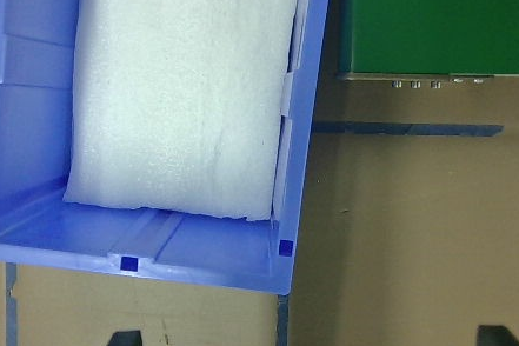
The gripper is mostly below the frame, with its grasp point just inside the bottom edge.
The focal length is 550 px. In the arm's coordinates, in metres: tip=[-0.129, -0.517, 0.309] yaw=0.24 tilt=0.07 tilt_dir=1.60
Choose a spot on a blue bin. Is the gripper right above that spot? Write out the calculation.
Blue bin: at (22, 224)
Where the gripper would land: (281, 226)
Error right in the picture ≈ -0.177 m
Error up in the picture ≈ -0.003 m
Picture right, in the arm's axes = (cos(yaw), sin(yaw)) = (cos(0.24), sin(0.24)) = (0.971, 0.238)
Picture up, in the arm's axes = (-sin(yaw), cos(yaw)) = (-0.238, 0.971)
Move = error right × picture right + error up × picture up = -0.177 × (0.971, 0.238) + (-0.003) × (-0.238, 0.971) = (-0.171, -0.045) m
Goal = tip + move = (-0.129, -0.517) + (-0.171, -0.045) = (-0.300, -0.562) m
Distance to move = √((-0.171)² + (-0.045)²) = 0.177 m
Lined up (within 0.02 m)? 0.177 ≥ 0.02, so no
